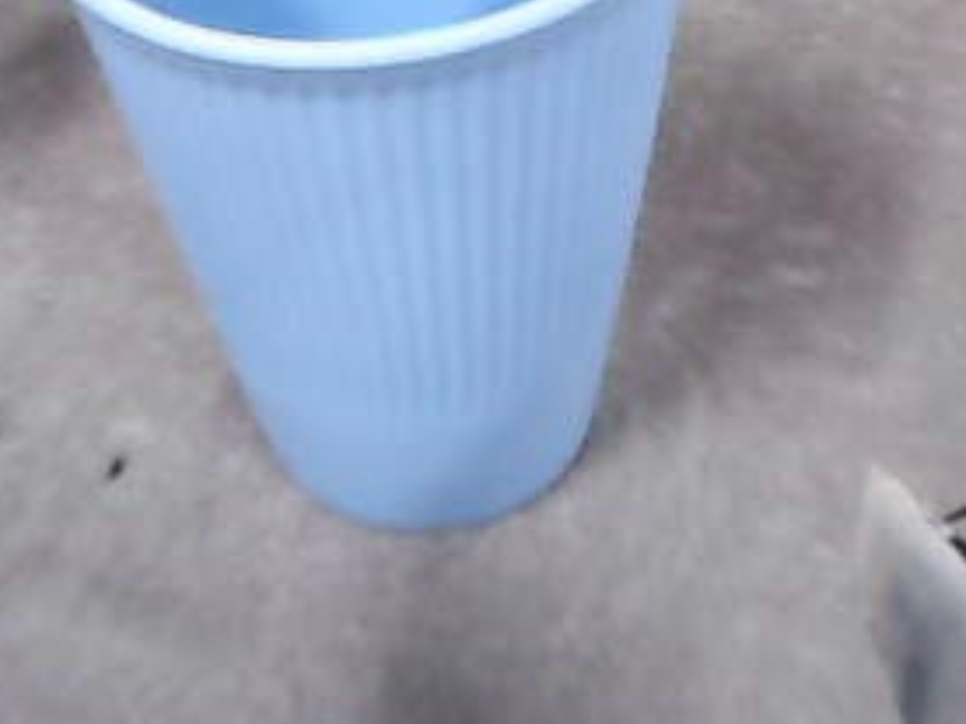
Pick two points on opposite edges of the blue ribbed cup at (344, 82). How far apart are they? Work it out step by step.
True size ≈ 7.2 cm
Edges: (84, 27), (649, 147)
Apparent size = √((649 − 84)² + (147 − 27)²) = 578 px
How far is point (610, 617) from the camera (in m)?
0.23
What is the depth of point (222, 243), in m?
0.20
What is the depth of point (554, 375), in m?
0.22
